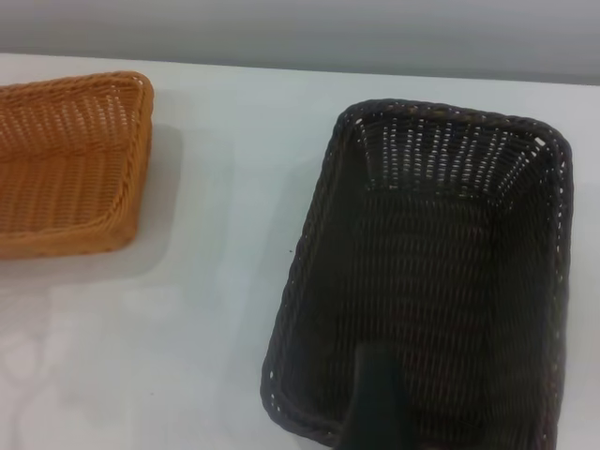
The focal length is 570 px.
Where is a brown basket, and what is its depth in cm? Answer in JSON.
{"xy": [71, 164], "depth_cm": 65.0}
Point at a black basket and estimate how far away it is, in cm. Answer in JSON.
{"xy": [441, 271], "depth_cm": 52.3}
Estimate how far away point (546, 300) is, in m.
0.415
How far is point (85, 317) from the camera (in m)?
0.555
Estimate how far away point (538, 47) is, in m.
0.696
